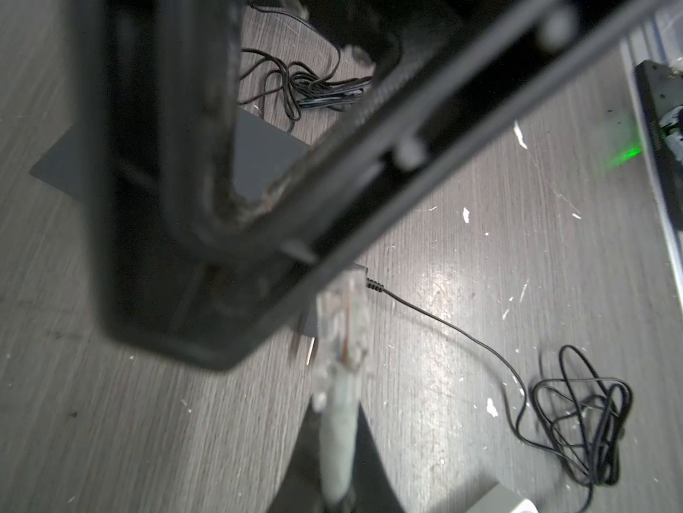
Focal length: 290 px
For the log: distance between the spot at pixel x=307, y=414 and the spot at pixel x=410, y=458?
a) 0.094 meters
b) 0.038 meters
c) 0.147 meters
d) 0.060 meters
c) 0.147 meters
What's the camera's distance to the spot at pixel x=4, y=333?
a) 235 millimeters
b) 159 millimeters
b) 159 millimeters
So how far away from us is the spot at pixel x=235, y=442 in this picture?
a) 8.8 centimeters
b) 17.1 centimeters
b) 17.1 centimeters
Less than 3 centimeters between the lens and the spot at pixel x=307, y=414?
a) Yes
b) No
b) No
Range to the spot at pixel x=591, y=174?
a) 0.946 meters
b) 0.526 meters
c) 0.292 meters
c) 0.292 meters
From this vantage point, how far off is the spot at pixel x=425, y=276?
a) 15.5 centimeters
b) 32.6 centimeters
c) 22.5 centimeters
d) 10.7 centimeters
c) 22.5 centimeters
